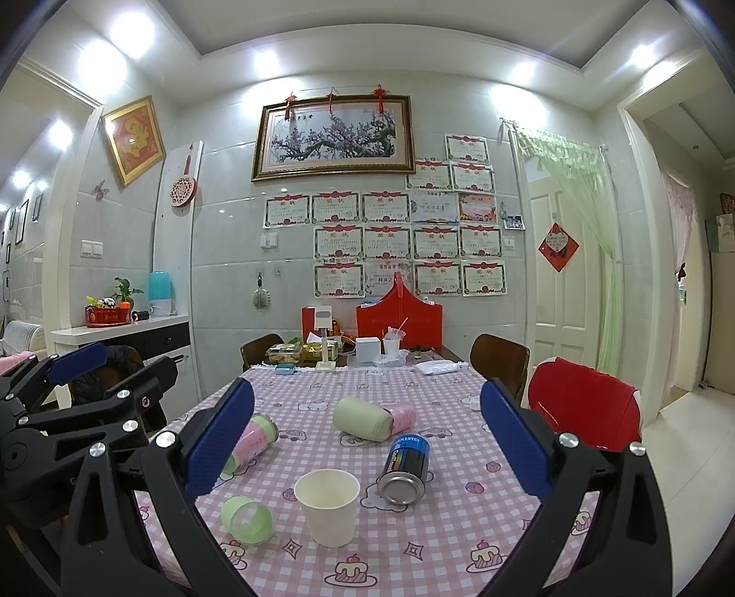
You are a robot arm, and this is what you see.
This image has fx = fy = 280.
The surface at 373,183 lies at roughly 1.50 m from the camera.
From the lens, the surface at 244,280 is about 1.54 m away.
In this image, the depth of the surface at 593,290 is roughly 1.68 m.
